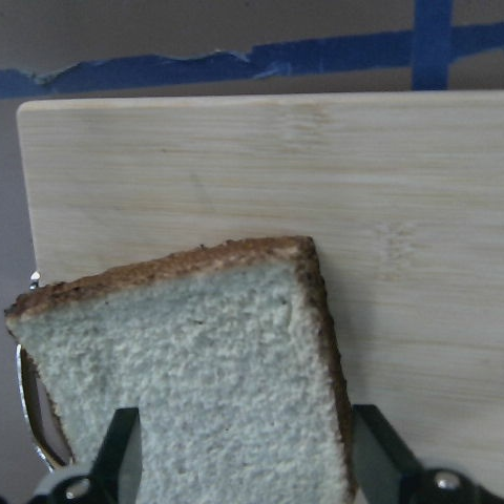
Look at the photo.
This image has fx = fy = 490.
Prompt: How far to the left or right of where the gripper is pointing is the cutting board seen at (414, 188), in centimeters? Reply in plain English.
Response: 5.2 cm right.

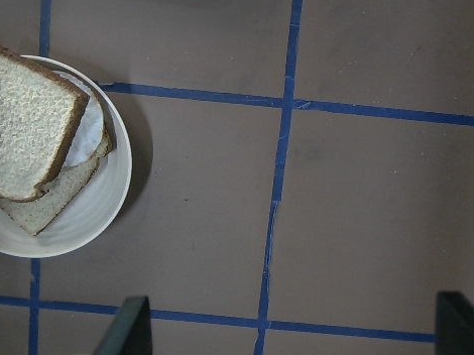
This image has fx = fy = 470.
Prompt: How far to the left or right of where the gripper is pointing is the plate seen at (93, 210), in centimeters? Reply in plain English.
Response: 18.0 cm left.

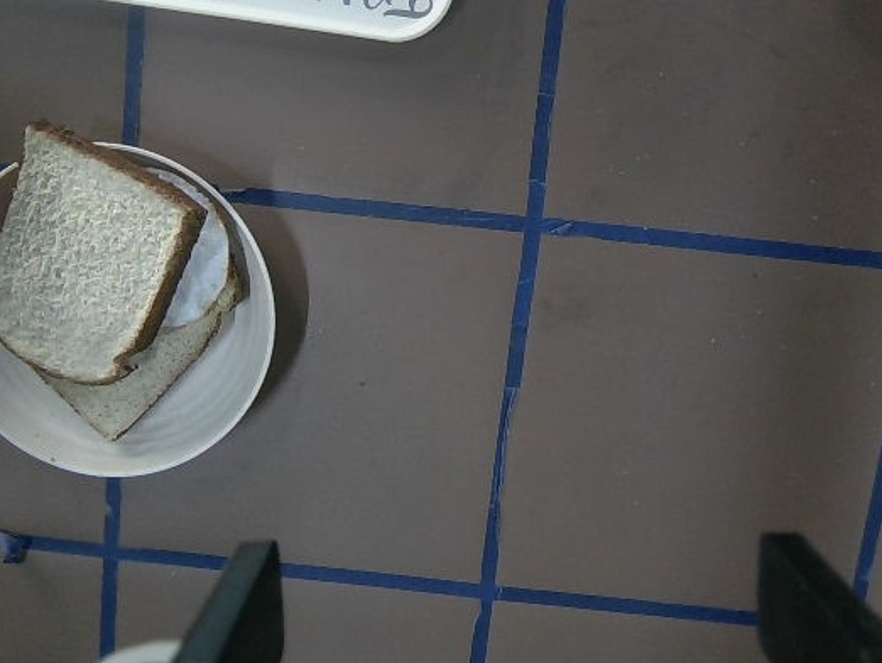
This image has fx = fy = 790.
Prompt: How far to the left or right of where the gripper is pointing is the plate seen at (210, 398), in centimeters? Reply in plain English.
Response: 16.6 cm left.

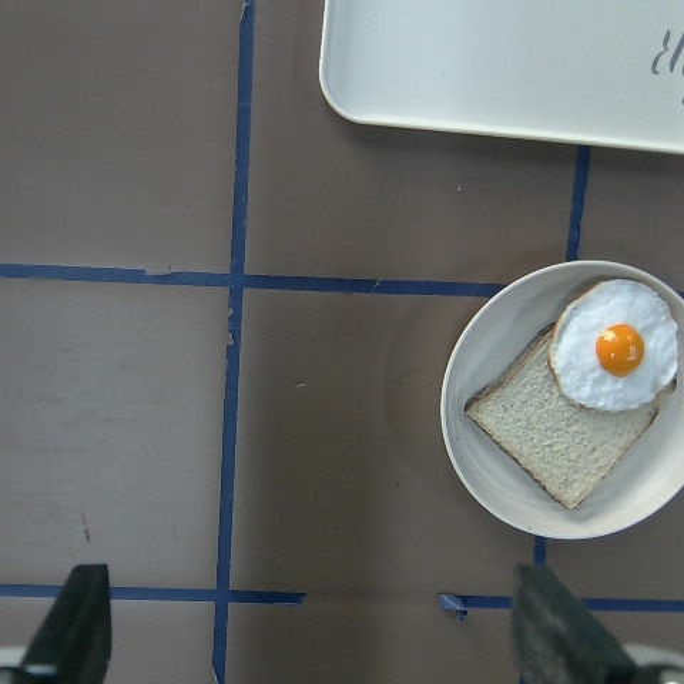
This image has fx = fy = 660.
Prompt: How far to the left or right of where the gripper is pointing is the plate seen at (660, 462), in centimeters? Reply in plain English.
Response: 28.5 cm right.

